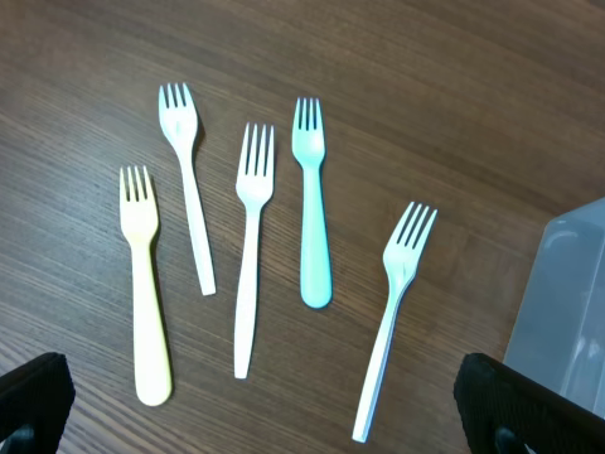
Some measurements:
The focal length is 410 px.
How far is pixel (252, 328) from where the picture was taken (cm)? 27.7 centimetres
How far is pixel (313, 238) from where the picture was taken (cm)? 29.8 centimetres
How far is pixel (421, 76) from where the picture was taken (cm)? 36.2 centimetres
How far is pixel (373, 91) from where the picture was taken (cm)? 34.9 centimetres
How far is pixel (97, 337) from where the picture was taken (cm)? 25.8 centimetres
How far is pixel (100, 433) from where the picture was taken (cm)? 24.5 centimetres
